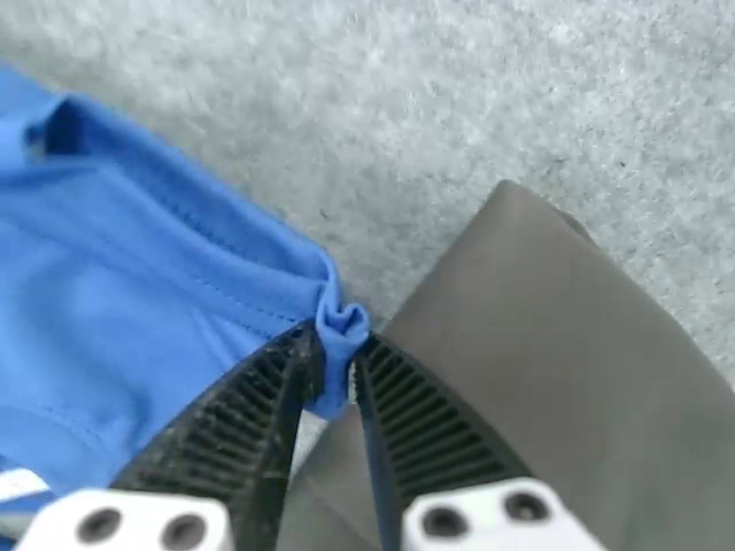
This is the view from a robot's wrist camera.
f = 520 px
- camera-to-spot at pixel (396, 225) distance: 172 mm
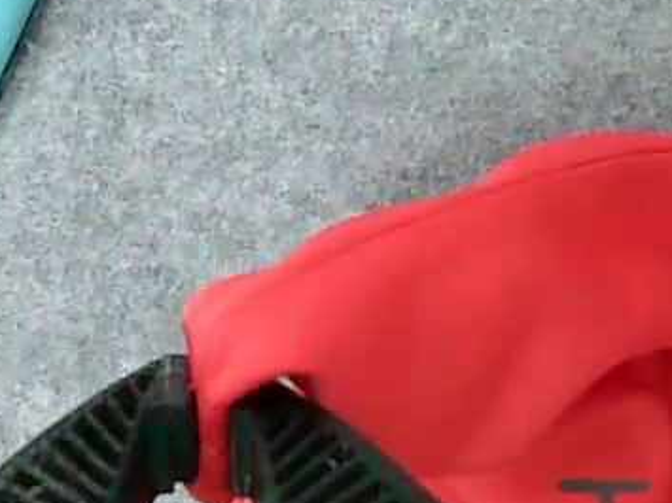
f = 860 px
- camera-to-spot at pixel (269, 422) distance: 115 mm
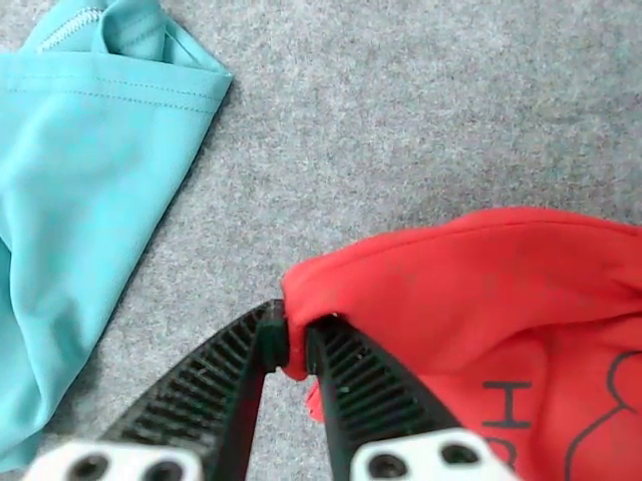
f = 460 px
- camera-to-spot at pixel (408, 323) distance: 145 mm
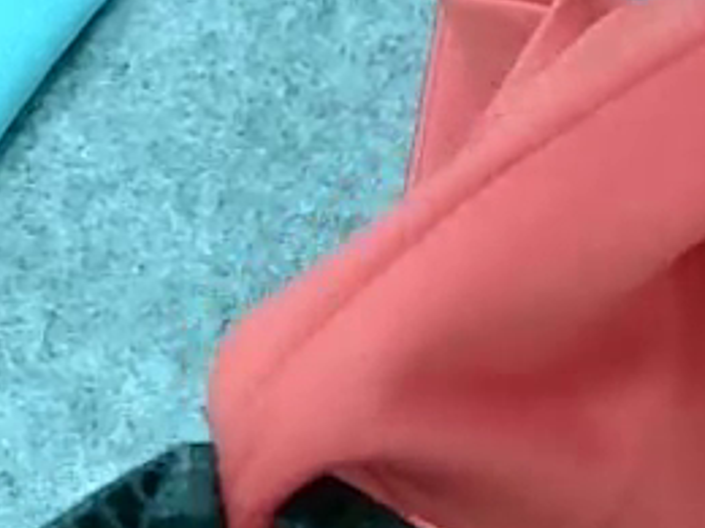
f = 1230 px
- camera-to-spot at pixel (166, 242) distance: 206 mm
